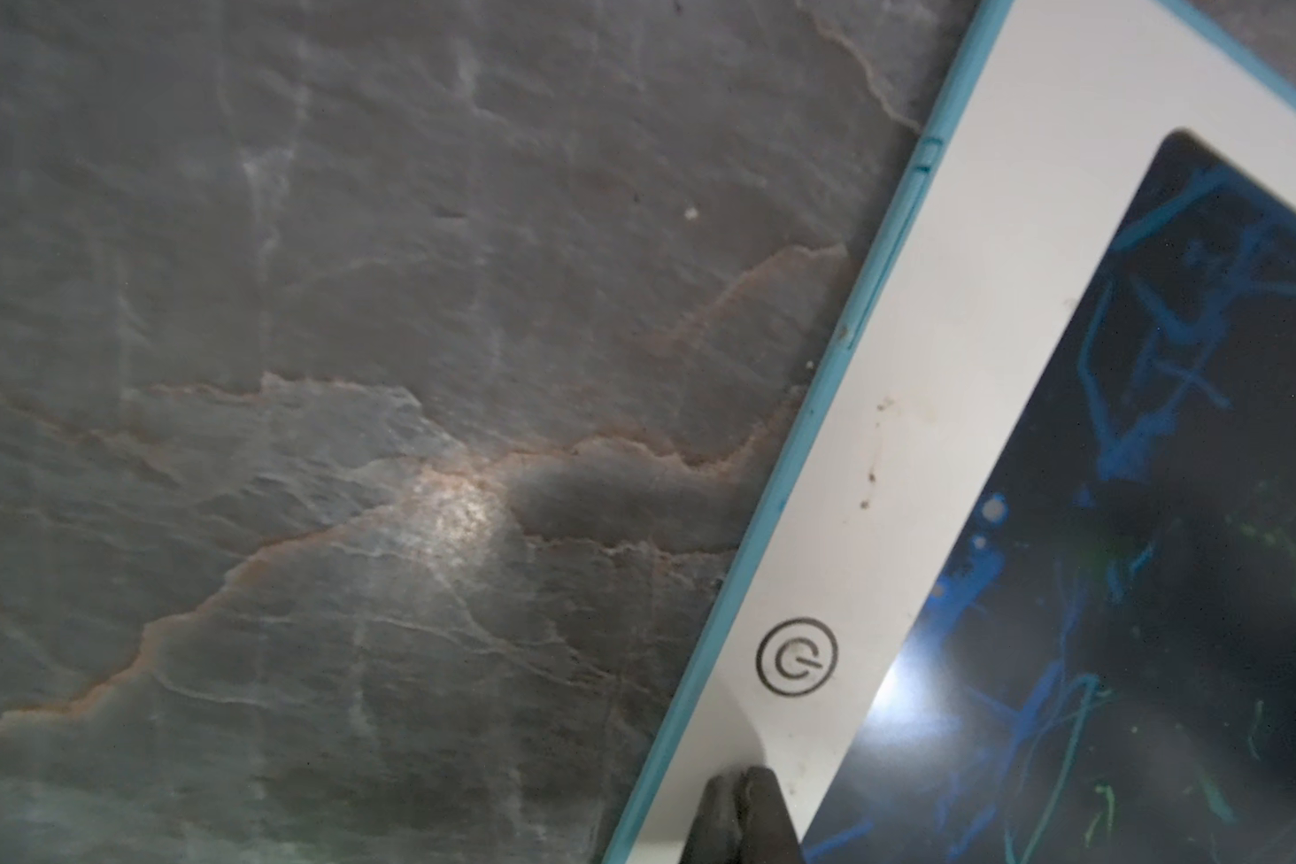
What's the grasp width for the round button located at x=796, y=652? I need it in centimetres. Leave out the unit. 1.3
